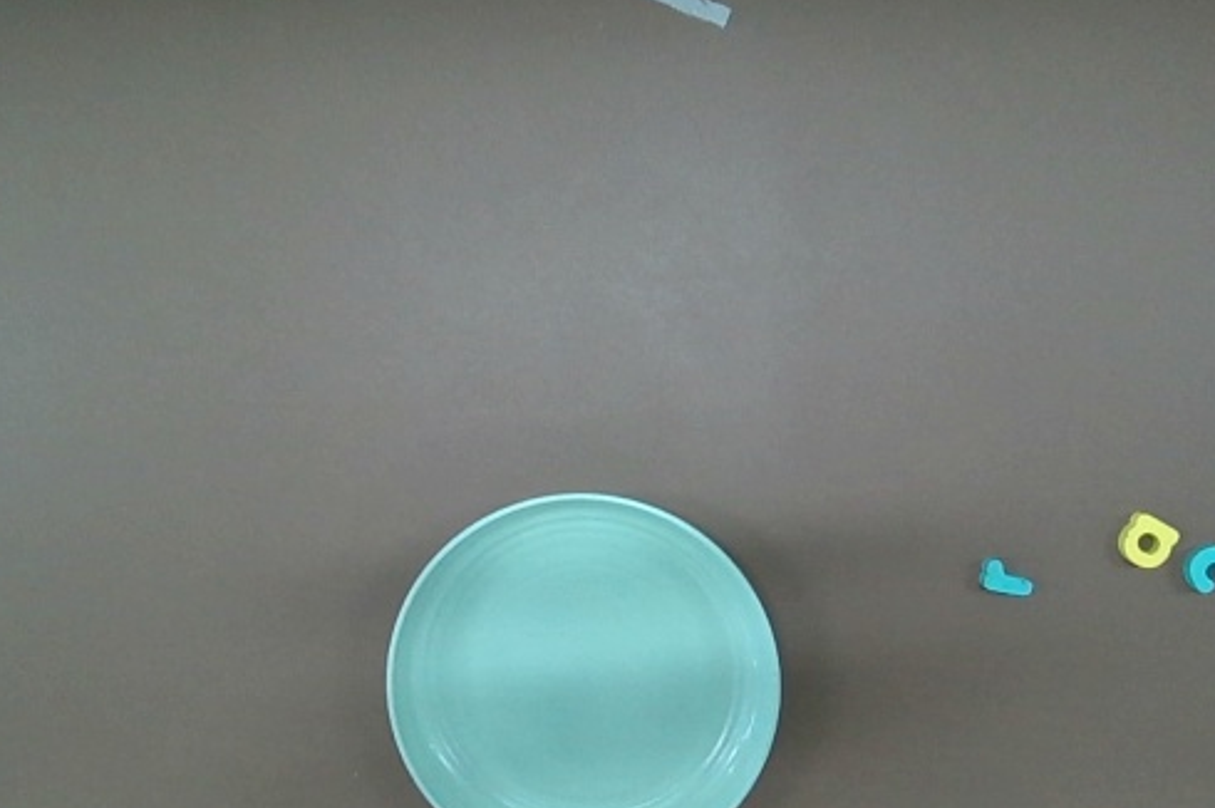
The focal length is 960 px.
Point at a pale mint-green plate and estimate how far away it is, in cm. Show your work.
Location: (586, 685)
Endpoints: (388, 684), (777, 684)
Span in pixels = 777 - 388 = 389 px
True span ≈ 19.5 cm
Depth = focal length · true span / span in pixels = 960 · 19.5 / 389 = 48.1 cm
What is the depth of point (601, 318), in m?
0.48
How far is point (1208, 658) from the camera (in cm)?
49.7
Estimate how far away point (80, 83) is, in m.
0.47
